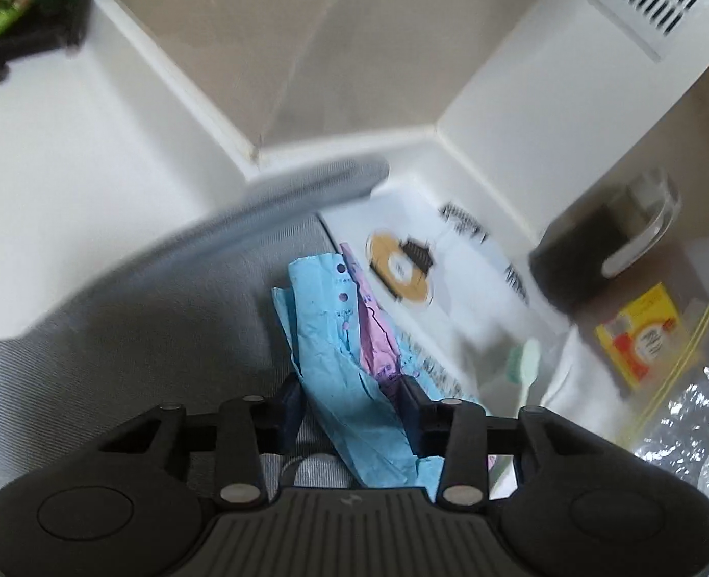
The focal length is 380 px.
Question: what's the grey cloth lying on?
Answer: the grey cloth is lying on a white countertop.

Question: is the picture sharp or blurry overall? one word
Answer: blurry

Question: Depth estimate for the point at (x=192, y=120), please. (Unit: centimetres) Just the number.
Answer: 19.0

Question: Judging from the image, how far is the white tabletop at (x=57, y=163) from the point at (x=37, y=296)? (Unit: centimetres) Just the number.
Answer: 9.8

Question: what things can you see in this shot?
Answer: there's a black gripper, a crumpled blue and pink wrapper or cloth, a grey cloth, a white sheet with a printed picture, a light green and white brush, a dark container with a handle, a small yellow and red packet and a clear plastic bag.

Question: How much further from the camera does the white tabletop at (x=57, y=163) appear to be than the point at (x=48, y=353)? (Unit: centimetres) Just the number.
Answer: 6.5

